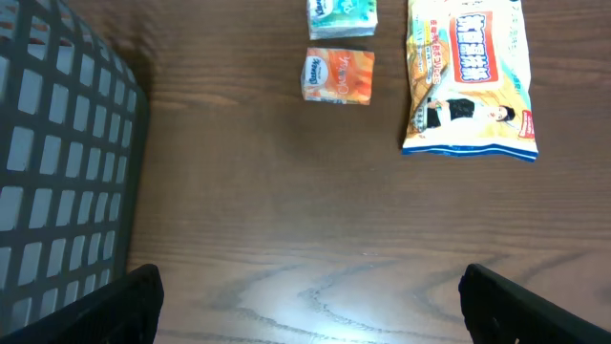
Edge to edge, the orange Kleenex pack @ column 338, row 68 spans 7 centimetres.
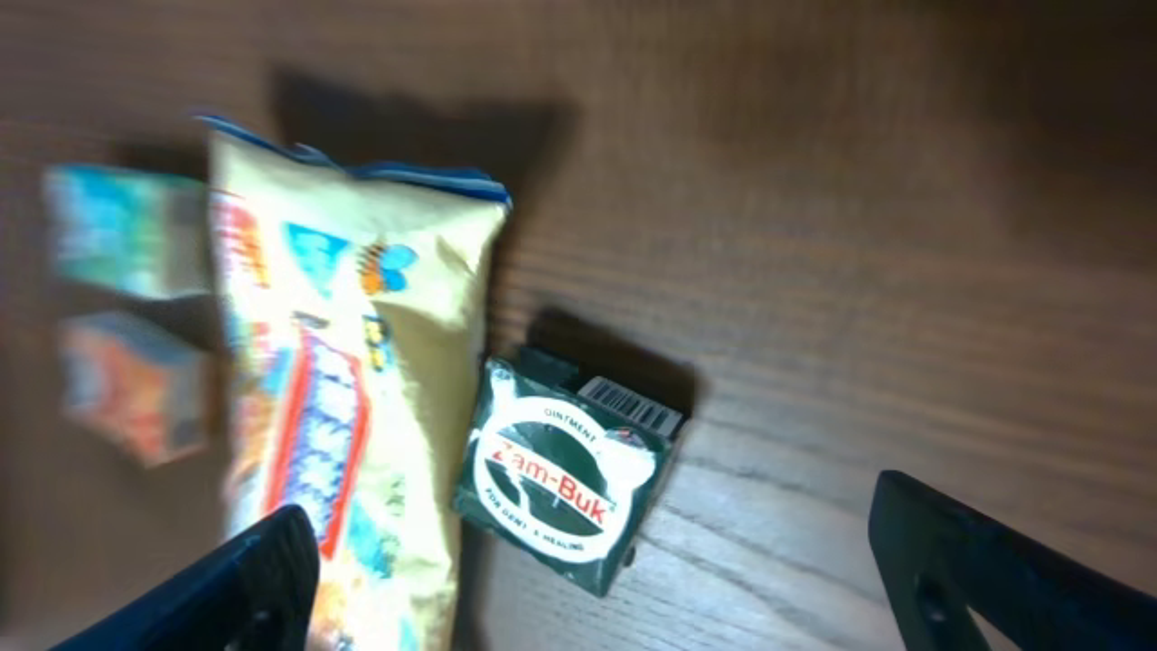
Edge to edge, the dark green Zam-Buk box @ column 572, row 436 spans 6 centimetres.
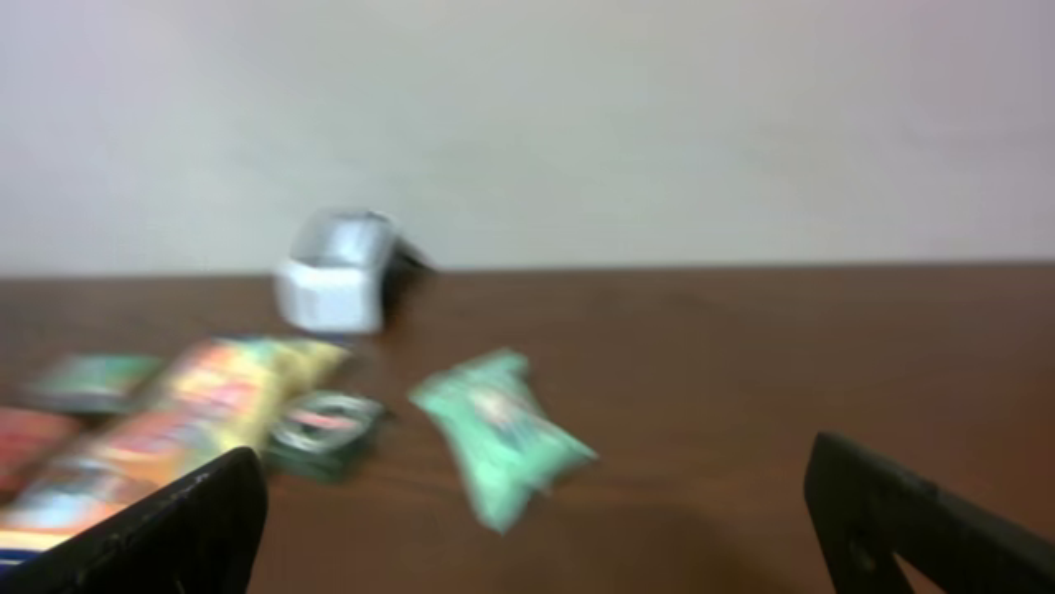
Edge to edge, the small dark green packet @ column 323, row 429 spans 7 centimetres.
